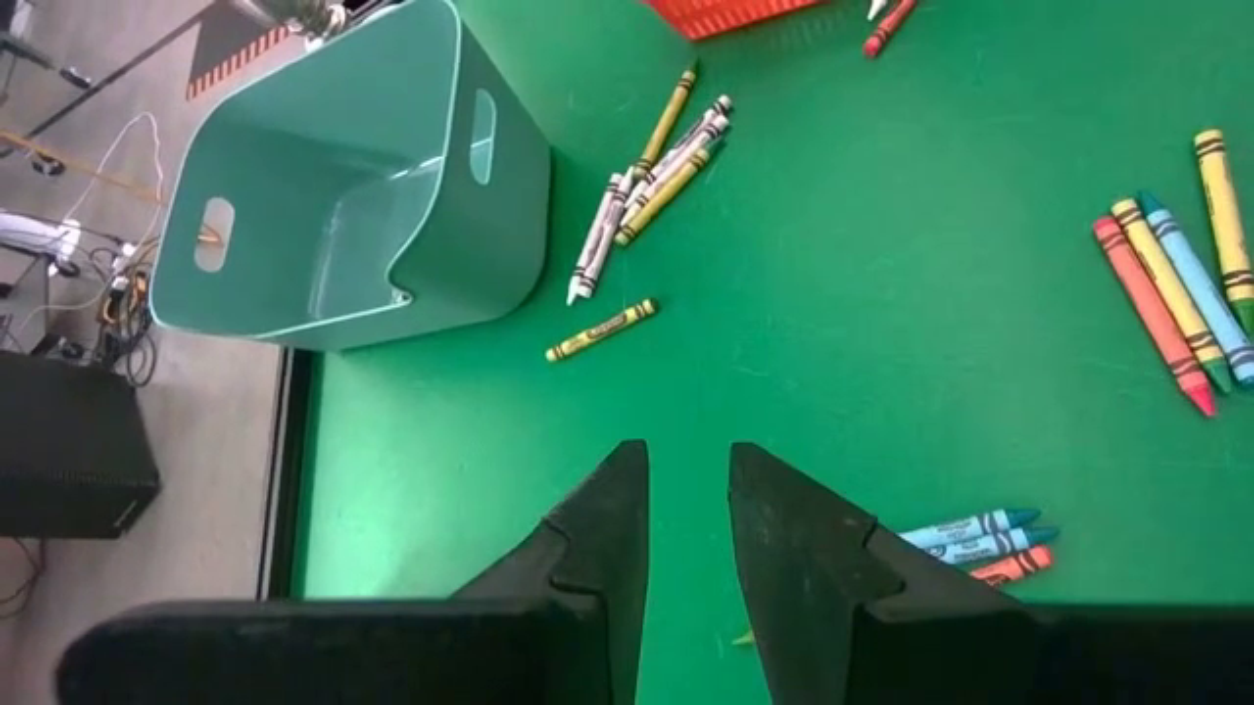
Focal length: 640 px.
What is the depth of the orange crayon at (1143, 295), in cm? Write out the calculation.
True span ≈ 9.2 cm
Edges: (1099, 219), (1212, 414)
Span in pixels = √((1212 − 1099)² + (414 − 219)²) = 225 px
Distance = focal length × true span ÷ span in pixels = 640 × 9.2 ÷ 225 = 26.2 cm
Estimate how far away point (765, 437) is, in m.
0.330
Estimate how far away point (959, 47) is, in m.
0.338
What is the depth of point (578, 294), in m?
0.413
